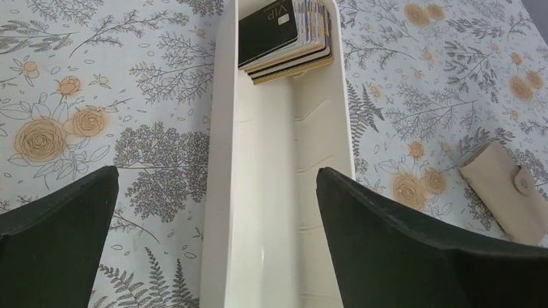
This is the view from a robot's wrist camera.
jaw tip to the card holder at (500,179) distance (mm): 397
